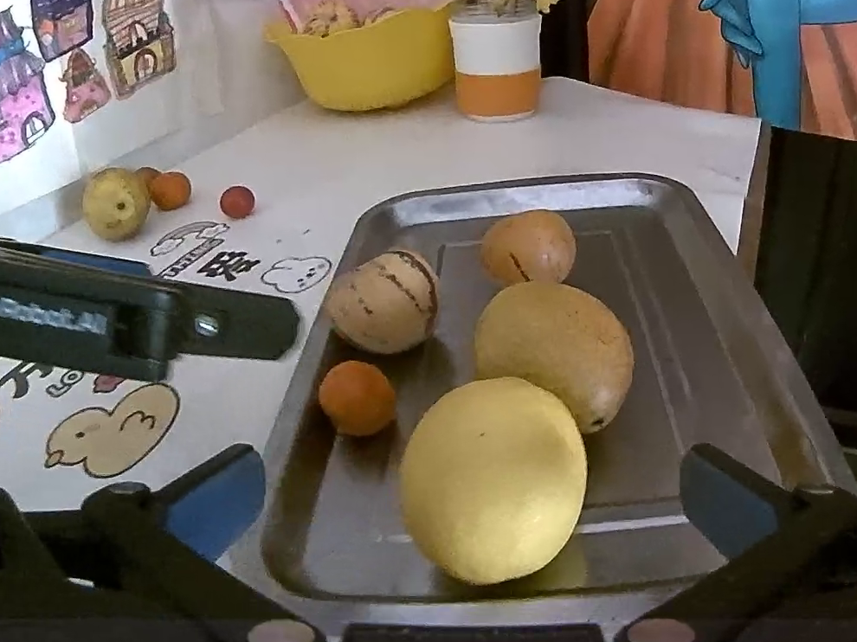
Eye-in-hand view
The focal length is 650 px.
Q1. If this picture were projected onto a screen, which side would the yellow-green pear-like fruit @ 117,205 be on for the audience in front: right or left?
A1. left

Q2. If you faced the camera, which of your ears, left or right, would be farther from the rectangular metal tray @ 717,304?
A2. right

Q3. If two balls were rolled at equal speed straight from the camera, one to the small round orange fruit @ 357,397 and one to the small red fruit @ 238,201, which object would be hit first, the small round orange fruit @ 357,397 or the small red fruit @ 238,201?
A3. the small round orange fruit

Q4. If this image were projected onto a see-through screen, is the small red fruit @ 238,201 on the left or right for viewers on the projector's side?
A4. left

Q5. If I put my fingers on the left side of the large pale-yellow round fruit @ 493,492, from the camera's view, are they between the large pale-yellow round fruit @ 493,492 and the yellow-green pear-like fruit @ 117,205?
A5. yes

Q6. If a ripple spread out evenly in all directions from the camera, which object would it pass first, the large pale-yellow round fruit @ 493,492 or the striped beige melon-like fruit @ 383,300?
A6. the large pale-yellow round fruit

